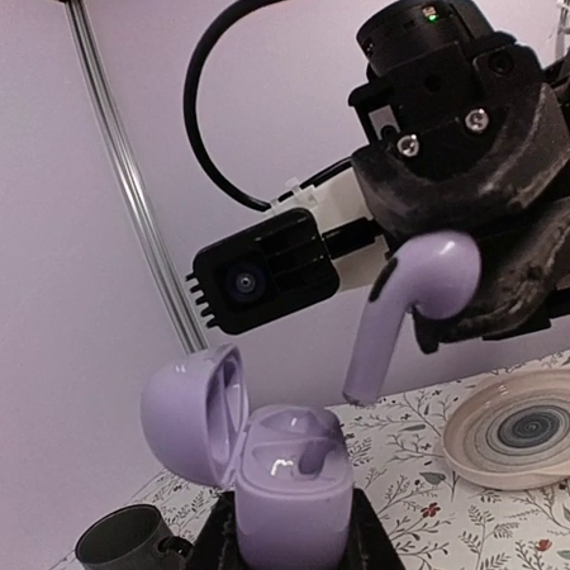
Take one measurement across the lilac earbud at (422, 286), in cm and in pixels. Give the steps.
Physical span ≈ 2.7 cm
Opposite edges: (349, 364), (470, 237)
Span in pixels = sqrt((470 - 349)^2 + (364 - 237)^2) = 175 px
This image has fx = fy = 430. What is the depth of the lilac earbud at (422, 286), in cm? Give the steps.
Depth = focal length * physical span / span in pixels = 430 * 2.7 / 175 = 6.6 cm
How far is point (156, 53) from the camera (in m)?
0.679
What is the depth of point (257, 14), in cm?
58.8
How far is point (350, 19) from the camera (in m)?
0.540
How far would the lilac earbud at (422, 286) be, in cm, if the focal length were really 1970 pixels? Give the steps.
Depth = focal length * physical span / span in pixels = 1970 * 2.7 / 175 = 30.4 cm
